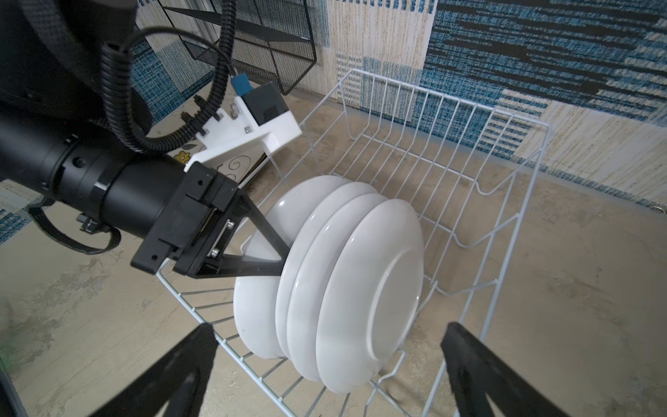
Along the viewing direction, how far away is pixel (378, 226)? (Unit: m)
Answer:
0.217
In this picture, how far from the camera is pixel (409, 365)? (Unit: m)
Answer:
0.302
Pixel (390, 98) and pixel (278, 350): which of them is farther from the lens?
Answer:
pixel (390, 98)
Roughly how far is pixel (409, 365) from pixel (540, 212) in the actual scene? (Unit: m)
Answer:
0.319
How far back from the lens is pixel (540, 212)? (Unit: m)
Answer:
0.389
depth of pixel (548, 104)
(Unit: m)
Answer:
0.378
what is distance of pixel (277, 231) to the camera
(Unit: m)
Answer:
0.213
